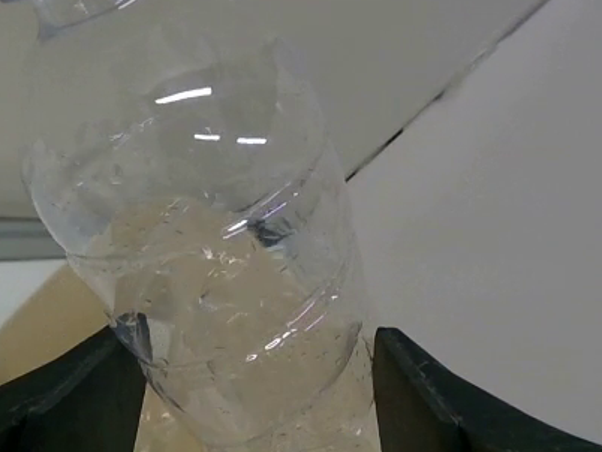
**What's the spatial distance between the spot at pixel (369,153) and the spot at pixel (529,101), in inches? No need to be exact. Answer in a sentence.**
The spot at pixel (369,153) and the spot at pixel (529,101) are 7 in apart.

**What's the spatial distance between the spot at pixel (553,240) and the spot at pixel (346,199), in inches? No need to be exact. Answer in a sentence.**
The spot at pixel (553,240) and the spot at pixel (346,199) are 10 in apart.

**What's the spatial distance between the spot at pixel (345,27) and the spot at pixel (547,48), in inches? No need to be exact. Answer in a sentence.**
The spot at pixel (345,27) and the spot at pixel (547,48) are 9 in apart.

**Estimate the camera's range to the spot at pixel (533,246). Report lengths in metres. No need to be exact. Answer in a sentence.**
From the lens, the spot at pixel (533,246) is about 0.58 m away.

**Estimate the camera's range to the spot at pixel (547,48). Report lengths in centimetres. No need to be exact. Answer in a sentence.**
The distance from the camera to the spot at pixel (547,48) is 58 cm.

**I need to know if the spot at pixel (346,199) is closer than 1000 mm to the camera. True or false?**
true

